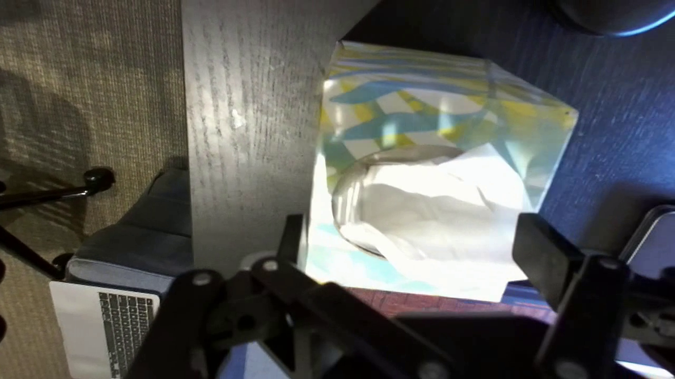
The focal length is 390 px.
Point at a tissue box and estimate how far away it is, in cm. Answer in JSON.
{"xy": [408, 98], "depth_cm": 16.4}
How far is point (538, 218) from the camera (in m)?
0.153
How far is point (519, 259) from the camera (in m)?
0.159
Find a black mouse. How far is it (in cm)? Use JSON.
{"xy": [603, 17], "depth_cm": 22.9}
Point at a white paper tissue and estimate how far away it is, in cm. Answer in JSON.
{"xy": [439, 207], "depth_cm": 17.8}
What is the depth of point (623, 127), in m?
0.301
